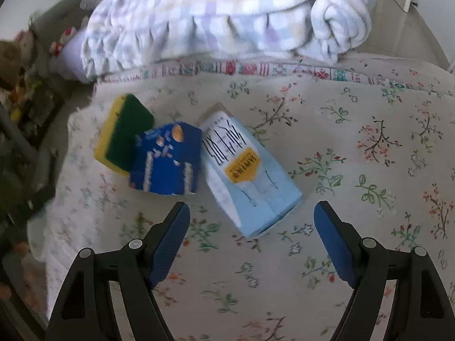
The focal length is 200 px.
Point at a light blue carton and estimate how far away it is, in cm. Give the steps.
Pixel: (251, 170)
Opposite edges: (211, 191), (265, 148)
Span in the image = √((265 - 211)² + (191 - 148)²) = 69 px
Physical span ≈ 5.4 cm
Distance from the camera = focal length × physical span / span in the image = 200 × 5.4 / 69 = 15.7 cm
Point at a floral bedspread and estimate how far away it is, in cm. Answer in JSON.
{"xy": [362, 189], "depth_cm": 15.8}
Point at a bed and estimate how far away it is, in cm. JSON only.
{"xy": [378, 183], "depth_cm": 15.7}
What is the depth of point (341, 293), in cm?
12.1
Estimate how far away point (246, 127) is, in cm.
21.1
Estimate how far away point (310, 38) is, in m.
0.187
